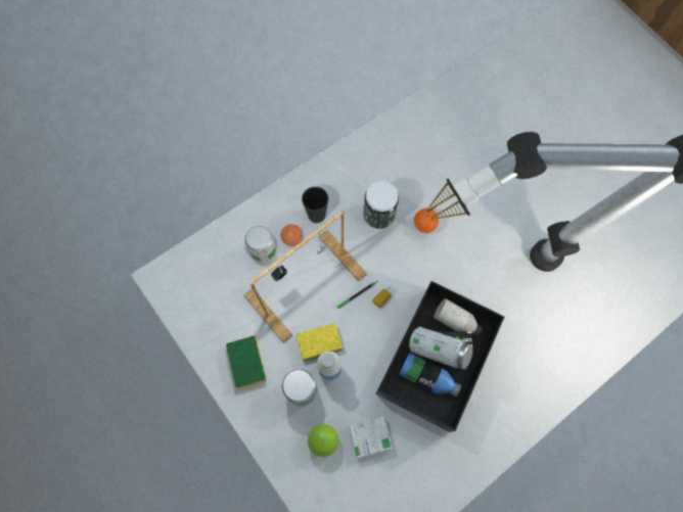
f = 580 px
<question>Does the jar at pixel (441, 347) or the cup at pixel (314, 202) sit farther from the camera?</question>
<answer>The cup lies farther out.</answer>
<question>Does point (438, 250) or point (328, 445) sit farther from the camera?</question>
<answer>Point (438, 250) lies farther out.</answer>
<question>Does the bottle at pixel (428, 375) or point (511, 480) sit farther from the camera?</question>
<answer>Point (511, 480) lies farther out.</answer>
<question>Does point (214, 112) or point (439, 407) sit farther from the camera?</question>
<answer>Point (214, 112) lies farther out.</answer>
<question>Does point (394, 193) or point (200, 191) sit farther from the camera?</question>
<answer>Point (200, 191) lies farther out.</answer>
<question>What distance separates the box at pixel (370, 436) from the camera?</question>
<answer>The depth is 1.34 metres.</answer>
